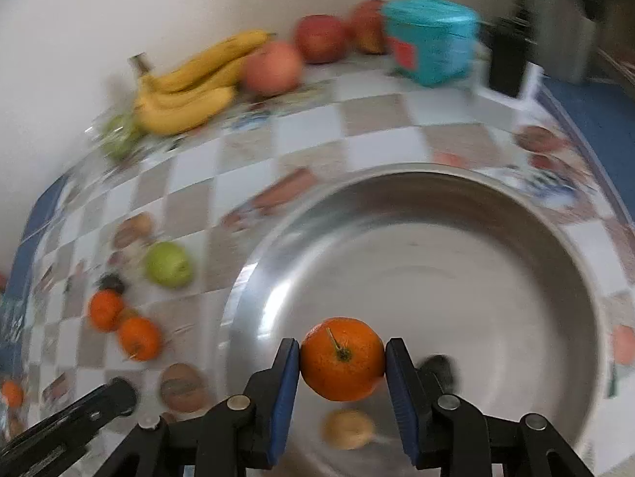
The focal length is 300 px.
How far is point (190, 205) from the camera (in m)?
0.27
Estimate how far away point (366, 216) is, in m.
0.20
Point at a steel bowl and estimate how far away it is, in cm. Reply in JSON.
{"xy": [442, 257], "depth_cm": 19.1}
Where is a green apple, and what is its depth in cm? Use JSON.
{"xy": [169, 263], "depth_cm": 20.4}
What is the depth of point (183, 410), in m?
0.19
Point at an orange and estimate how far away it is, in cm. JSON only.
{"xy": [341, 353], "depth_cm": 11.3}
